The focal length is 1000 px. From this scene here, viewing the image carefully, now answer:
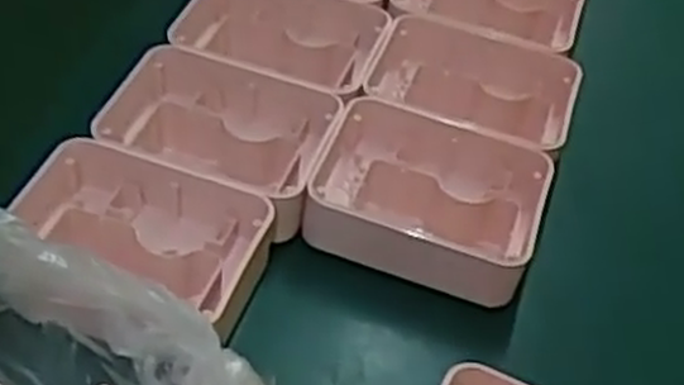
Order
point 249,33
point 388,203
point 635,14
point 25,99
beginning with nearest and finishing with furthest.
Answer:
point 388,203
point 249,33
point 635,14
point 25,99

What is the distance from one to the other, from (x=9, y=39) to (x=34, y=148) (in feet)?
0.405

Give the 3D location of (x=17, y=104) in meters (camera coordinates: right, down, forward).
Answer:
(-0.342, -0.093, 1.044)

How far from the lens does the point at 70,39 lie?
1.011 m

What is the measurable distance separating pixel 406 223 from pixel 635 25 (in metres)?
0.432

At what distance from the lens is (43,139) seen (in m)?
1.062

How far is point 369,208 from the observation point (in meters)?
0.588

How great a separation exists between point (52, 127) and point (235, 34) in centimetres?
46.6

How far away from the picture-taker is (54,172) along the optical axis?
0.549 meters

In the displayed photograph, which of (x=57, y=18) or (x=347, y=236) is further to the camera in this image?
(x=57, y=18)

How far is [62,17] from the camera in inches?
39.19

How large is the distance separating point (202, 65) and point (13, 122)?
0.516 metres

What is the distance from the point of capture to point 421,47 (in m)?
0.667

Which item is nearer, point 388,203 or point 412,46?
point 388,203

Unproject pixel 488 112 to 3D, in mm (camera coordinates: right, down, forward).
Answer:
(90, -49, 624)

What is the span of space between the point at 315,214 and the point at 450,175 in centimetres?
10.4

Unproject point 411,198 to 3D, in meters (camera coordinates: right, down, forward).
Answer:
(0.040, 0.003, 0.578)

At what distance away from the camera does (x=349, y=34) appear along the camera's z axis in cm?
67.5

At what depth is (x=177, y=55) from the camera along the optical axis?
1.987ft

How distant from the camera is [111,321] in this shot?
0.440 m

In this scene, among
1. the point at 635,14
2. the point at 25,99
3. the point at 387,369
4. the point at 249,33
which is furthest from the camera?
the point at 25,99

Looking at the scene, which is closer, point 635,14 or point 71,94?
point 635,14

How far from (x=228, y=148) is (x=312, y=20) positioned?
0.134 meters
